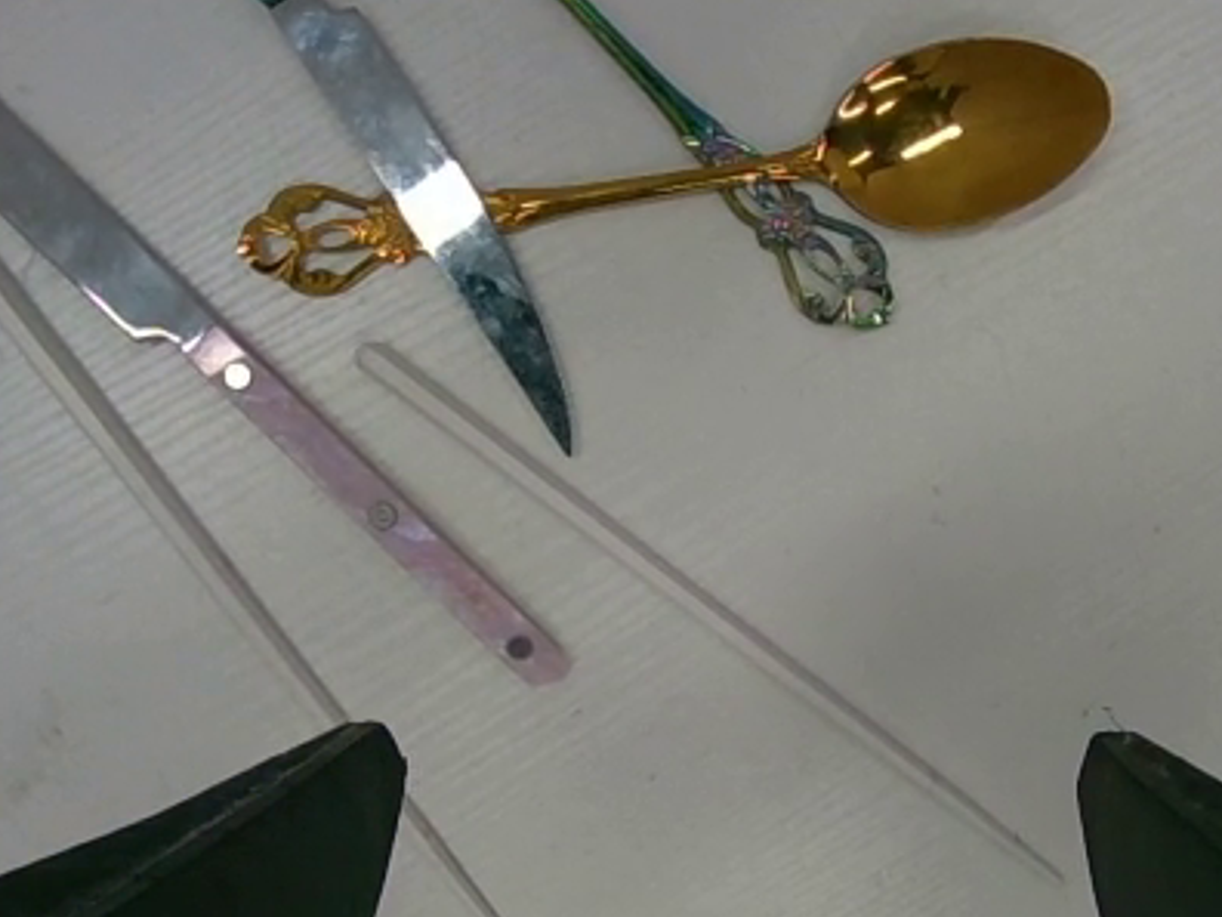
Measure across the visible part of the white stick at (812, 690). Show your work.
Actual span ≈ 23.0 cm
Endpoints: (361, 347), (1059, 877)
Span in pixels = √((1059 - 361)² + (877 - 347)²) = 876 px
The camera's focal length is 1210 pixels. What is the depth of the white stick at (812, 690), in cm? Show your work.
Distance from the camera = focal length · actual span / span in pixels = 1210 · 23.0 / 876 = 31.8 cm
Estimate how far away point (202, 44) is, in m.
0.273
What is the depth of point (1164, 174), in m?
0.308
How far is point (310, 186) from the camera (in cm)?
28.0
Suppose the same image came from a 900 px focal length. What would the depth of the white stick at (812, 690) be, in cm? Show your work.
Distance from the camera = focal length · actual span / span in pixels = 900 · 23.0 / 876 = 23.6 cm
